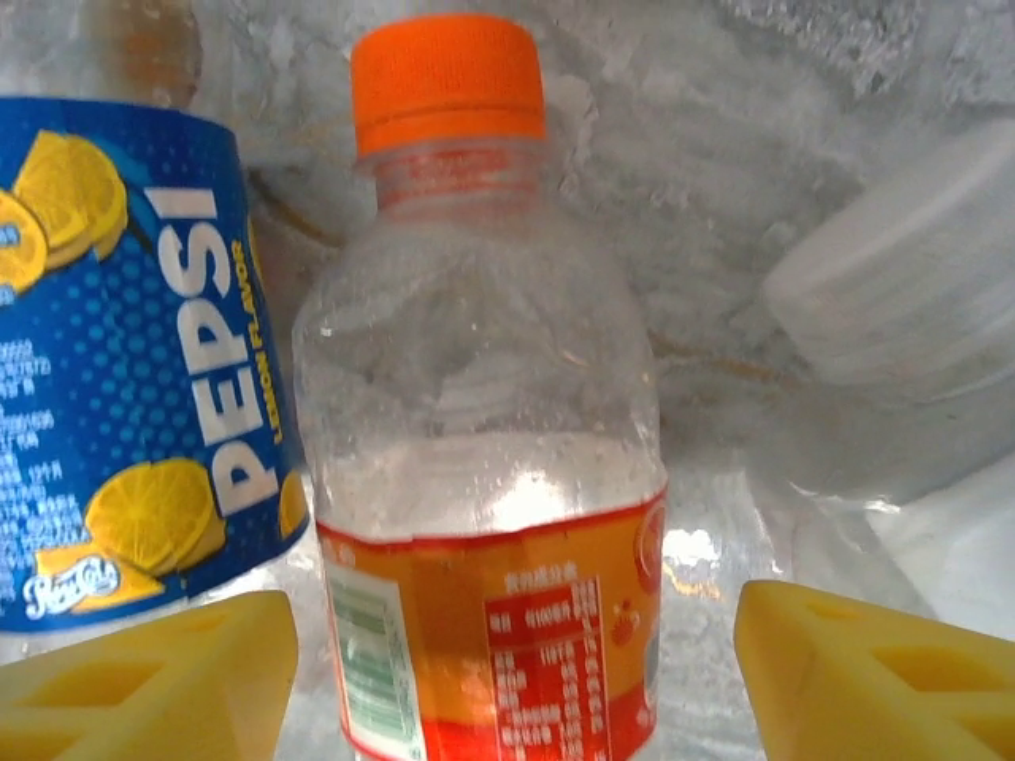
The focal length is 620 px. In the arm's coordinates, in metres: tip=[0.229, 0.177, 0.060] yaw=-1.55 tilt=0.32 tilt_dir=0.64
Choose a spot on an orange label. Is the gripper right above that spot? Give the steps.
Orange label: at (452, 627)
Where the gripper would land: (516, 615)
Gap right in the image ≈ -0.005 m
Gap up in the image ≈ 0.009 m
Image right, in the arm's axes = (cos(yaw), sin(yaw)) = (cos(-1.55), sin(-1.55)) = (0.021, -1.000)
Image up, in the arm's axes = (-sin(yaw), cos(yaw)) = (1.000, 0.021)
Move = gap right * image right + gap up * image up = -0.005 * (0.021, -1.000) + 0.009 * (1.000, 0.021) = (0.009, 0.005) m
Target = tip + move = (0.229, 0.177) + (0.009, 0.005) = (0.238, 0.182) m
Length of the move = sqrt(0.009^2 + 0.005^2) = 0.010 m
Lined up (within 0.02 m)? 0.010 < 0.02, so yes
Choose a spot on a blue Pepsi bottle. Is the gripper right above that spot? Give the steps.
Blue Pepsi bottle: at (127, 395)
Where the gripper would land: (516, 615)
Gap right in the image ≈ -0.058 m
Gap up in the image ≈ 0.034 m
Image right, in the arm's axes = (cos(yaw), sin(yaw)) = (cos(-1.55), sin(-1.55)) = (0.021, -1.000)
Image up, in the arm's axes = (-sin(yaw), cos(yaw)) = (1.000, 0.021)
Move = gap right * image right + gap up * image up = -0.058 * (0.021, -1.000) + 0.034 * (1.000, 0.021) = (0.033, 0.059) m
Target = tip + move = (0.229, 0.177) + (0.033, 0.059) = (0.262, 0.236) m
Length of the move = sqrt(0.033^2 + 0.059^2) = 0.068 m
Lined up (within 0.02 m)? 0.068 >= 0.02, so no
